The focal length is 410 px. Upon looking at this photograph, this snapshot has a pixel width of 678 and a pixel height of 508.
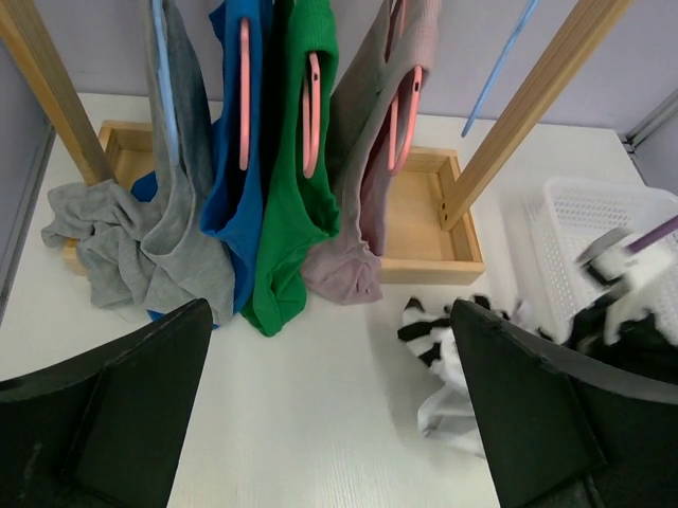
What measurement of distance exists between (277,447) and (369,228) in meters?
0.295

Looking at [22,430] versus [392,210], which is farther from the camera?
[392,210]

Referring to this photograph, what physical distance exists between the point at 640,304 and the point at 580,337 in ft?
0.170

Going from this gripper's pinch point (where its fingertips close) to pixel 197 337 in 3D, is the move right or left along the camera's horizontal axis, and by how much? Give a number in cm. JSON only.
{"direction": "left", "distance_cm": 4.5}

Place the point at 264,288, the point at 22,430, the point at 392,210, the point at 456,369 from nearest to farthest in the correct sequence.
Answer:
the point at 22,430, the point at 456,369, the point at 264,288, the point at 392,210

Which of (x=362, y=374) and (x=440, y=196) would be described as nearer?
(x=362, y=374)

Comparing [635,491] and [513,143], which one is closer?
[635,491]

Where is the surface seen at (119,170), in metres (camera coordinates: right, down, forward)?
(-0.339, -0.133, 0.628)

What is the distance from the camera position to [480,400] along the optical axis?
12.5 cm

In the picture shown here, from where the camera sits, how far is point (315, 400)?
1.730 feet

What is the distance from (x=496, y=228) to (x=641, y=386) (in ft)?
2.240

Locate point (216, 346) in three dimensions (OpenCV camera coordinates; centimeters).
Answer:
(-16.1, 11.6, 53.6)

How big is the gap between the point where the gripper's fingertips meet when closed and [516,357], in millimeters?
67

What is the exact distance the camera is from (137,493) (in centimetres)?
9.5

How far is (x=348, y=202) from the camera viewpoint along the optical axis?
0.381 metres

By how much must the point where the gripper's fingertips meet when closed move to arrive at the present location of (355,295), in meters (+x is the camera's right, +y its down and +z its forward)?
(0.022, 0.033, 0.422)

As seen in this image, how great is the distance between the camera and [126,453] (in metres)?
0.090

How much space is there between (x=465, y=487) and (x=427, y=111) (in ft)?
2.155

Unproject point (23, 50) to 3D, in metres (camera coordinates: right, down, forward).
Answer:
(-0.278, -0.183, 0.360)

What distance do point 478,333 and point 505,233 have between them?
642 millimetres

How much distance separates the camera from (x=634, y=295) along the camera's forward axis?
0.311 m

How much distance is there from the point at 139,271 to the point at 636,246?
1.548 ft

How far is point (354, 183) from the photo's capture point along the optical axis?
0.363 m

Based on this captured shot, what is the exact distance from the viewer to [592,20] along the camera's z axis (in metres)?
0.377

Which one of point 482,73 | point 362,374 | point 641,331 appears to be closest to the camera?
point 641,331

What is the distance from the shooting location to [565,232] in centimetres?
73.4

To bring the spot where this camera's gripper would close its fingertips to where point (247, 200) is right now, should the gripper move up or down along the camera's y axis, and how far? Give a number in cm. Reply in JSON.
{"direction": "up", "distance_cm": 6.8}
